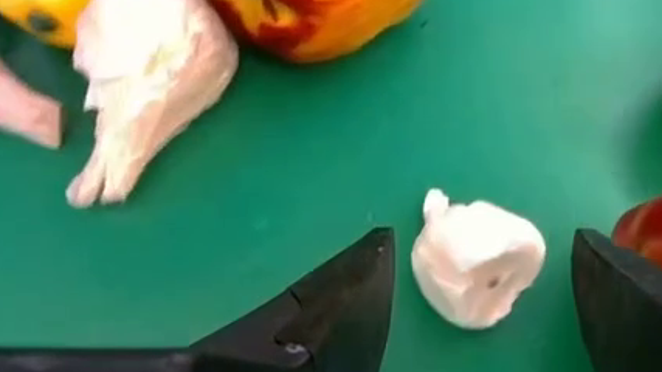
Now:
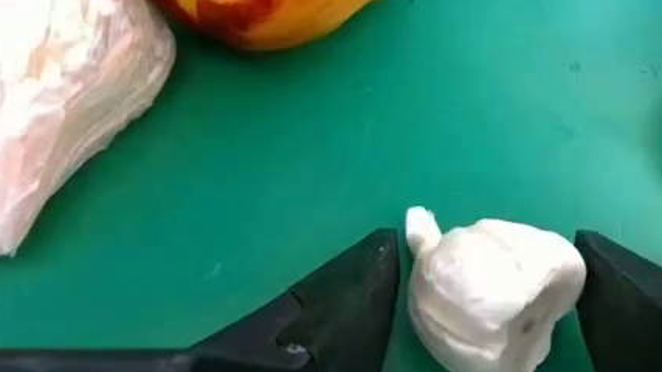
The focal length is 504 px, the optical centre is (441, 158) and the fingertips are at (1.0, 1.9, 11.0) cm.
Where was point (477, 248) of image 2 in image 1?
[468, 221]
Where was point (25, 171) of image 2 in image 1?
[137, 141]
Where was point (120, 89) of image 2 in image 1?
[201, 86]
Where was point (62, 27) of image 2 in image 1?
[170, 40]
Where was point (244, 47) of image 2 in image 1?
[291, 59]
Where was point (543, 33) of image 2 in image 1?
[533, 53]
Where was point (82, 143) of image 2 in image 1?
[174, 124]
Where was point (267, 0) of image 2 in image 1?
[311, 25]
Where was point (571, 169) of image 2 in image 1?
[550, 167]
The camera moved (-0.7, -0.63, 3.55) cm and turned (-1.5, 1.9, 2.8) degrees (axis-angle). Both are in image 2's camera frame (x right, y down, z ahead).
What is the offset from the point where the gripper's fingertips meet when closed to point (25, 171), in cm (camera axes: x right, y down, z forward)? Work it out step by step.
Same point in image 1: (137, 141)
Lens distortion: small
With the camera's turn undone = (137, 141) rotated by (1.5, -1.9, -2.8) degrees = (113, 143)
Shift in x = 113 − 25 = 88 px
Pixels from centre = 113 − 441 = -328 px
Depth = (focal length × move right − pixels from centre × move ahead) / shift = (504 × (-0.7) − (-328) × 3.55) / 88 = (-352.8 − (-1164.4)) / 88 = 811.6 / 88 = 9.2 cm
Right of the camera = (x − centre x) × depth / focal length = (25 − 441) × 9.2 / 504 = -7.6 cm
Down from the camera = (y − centre y) × depth / focal length = (171 − 158) × 9.2 / 504 = 0.2 cm
Offset = (right, down, depth) − fingertips = (-7.6, 0.2, 9.2) − (1.0, 1.9, 11.0) = (-8.6, -1.7, -1.8) cm
Would the fingertips close on that exact spot? no
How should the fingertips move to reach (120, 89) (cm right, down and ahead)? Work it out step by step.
Same point in image 1: (201, 86)
Lens distortion: small
With the camera's turn undone = (201, 86) rotated by (1.5, -1.9, -2.8) degrees = (176, 84)
Shift in x = 176 − 120 = 56 px
Pixels from centre = 176 − 441 = -265 px
Depth = (focal length × move right − pixels from centre × move ahead) / shift = (504 × (-0.7) − (-265) × 3.55) / 56 = (-352.8 − (-940.75)) / 56 = 587.95 / 56 = 10.5 cm
Right of the camera = (x − centre x) × depth / focal length = (120 − 441) × 10.5 / 504 = -6.7 cm
Down from the camera = (y − centre y) × depth / focal length = (89 − 158) × 10.5 / 504 = -1.4 cm
Offset = (right, down, depth) − fingertips = (-6.7, -1.4, 10.5) − (1.0, 1.9, 11.0) = (-7.7, -3.3, -0.5) cm
Would the fingertips close on that exact spot? no
